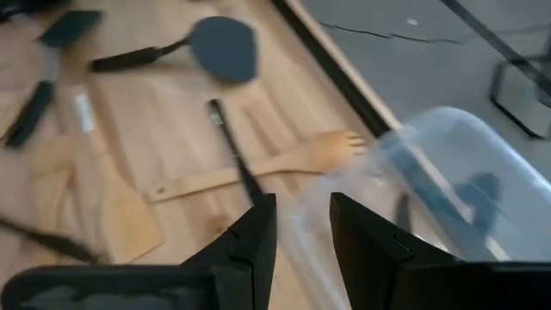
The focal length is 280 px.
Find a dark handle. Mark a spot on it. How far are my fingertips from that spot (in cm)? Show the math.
Where the fingertips would meet: at (307, 202), depth ≈ 10.9 cm
Dark handle: at (23, 126), depth ≈ 41.6 cm
Ahead = object depth - fingertip depth = 41.6 - 10.9 = 30.7 cm
Right of the fingertips ≈ -39.8 cm
Down from the fingertips ≈ -6.2 cm
Total distance = √(ahead² + right² + down²) = √(30.7² + (-39.8)² + (-6.2)²) = 50.6 cm
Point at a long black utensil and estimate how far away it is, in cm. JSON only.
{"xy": [75, 22], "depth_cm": 50.2}
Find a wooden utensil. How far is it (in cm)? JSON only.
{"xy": [331, 147], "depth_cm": 37.7}
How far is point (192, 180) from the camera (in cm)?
37.9
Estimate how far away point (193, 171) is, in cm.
38.6
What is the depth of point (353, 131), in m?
0.396
